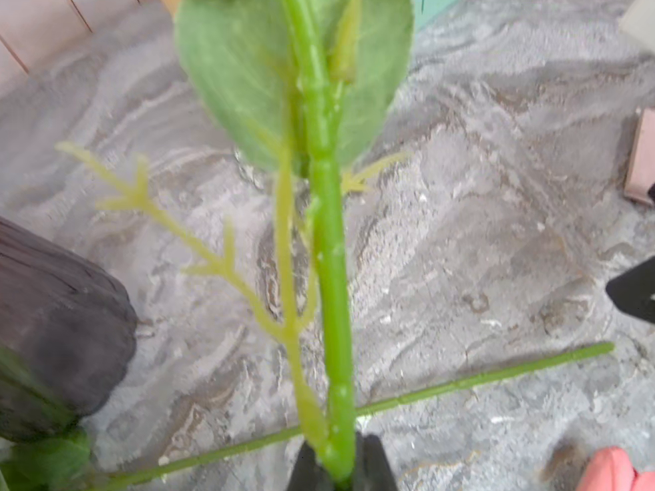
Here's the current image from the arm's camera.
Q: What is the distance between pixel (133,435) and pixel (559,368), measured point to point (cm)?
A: 26.1
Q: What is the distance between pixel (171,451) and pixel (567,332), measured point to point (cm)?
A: 25.1
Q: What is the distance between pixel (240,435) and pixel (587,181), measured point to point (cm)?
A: 29.3
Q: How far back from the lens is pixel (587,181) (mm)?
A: 330
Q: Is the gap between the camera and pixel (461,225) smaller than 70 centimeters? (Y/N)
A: Y
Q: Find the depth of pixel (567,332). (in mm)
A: 287
